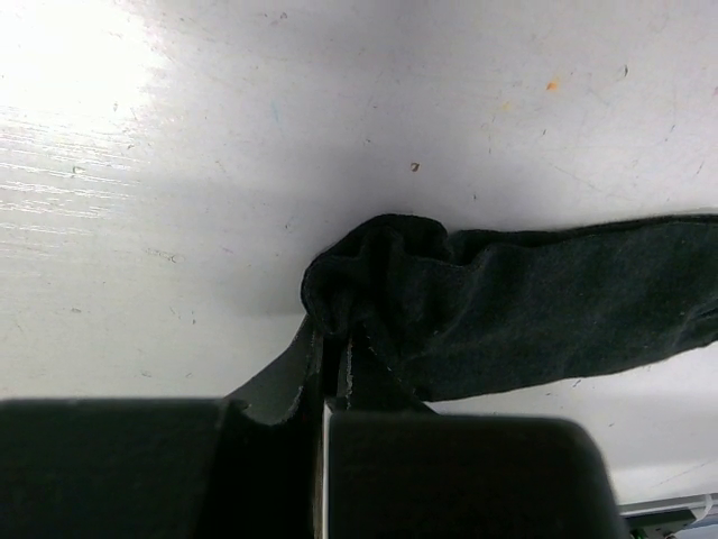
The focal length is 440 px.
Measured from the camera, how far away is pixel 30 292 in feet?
0.416

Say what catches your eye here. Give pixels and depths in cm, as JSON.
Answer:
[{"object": "black sock", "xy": [540, 303], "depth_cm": 17.6}]

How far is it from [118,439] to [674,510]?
1.940 feet

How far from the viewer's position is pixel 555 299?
0.177m

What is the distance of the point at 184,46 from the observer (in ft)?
0.313

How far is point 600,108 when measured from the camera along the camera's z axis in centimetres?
12.8

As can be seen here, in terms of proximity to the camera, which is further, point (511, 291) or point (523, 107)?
point (511, 291)

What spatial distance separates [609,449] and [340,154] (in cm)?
30.6

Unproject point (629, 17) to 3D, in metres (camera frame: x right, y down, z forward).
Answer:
(0.070, -0.066, 0.112)

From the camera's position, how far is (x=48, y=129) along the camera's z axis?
0.329 feet

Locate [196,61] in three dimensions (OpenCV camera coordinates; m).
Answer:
(-0.036, -0.047, 0.098)

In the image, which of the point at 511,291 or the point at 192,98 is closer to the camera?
the point at 192,98

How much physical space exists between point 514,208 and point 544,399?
13.7 cm

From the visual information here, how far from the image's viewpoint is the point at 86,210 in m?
0.115

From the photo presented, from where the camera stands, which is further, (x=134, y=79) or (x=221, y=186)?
(x=221, y=186)

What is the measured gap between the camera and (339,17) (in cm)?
9.8

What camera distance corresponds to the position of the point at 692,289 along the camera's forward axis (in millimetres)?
186
